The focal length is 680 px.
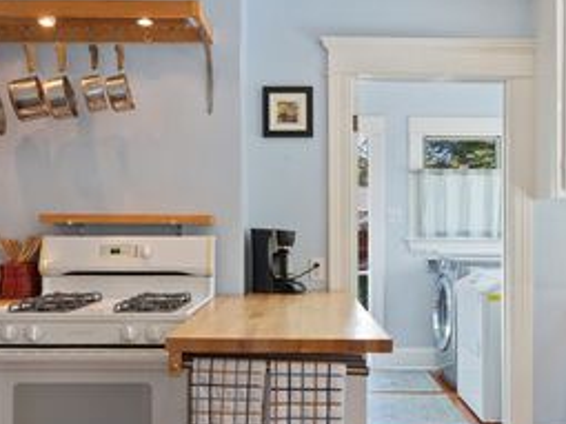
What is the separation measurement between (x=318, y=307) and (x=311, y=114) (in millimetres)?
1087

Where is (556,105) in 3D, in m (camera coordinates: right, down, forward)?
(1.23, -0.48, 3.01)

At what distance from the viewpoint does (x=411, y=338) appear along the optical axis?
5329 millimetres

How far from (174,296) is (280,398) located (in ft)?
3.08

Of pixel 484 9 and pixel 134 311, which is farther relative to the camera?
pixel 484 9

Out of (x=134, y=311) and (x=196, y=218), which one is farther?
(x=196, y=218)

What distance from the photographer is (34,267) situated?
2.94 metres

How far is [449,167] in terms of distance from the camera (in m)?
5.41

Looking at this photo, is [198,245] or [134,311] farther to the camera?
[198,245]

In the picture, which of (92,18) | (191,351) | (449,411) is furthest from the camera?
(449,411)

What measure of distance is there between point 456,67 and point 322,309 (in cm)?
148

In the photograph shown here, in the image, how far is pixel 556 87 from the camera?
9.88 ft

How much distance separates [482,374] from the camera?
155 inches

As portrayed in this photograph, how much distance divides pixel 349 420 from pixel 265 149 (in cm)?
161

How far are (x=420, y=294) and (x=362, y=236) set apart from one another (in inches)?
25.5

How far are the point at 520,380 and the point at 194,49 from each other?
2196 millimetres

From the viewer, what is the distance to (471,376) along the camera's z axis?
166 inches

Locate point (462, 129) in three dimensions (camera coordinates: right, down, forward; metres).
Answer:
(1.45, -0.66, 5.38)

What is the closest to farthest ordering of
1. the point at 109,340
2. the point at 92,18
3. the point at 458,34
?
the point at 109,340 < the point at 92,18 < the point at 458,34

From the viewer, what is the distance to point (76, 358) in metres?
2.26

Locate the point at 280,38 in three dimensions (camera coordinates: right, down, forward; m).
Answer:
(-0.01, -0.84, 3.30)

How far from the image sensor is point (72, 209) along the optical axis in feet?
9.98

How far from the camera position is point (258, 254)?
10.3ft
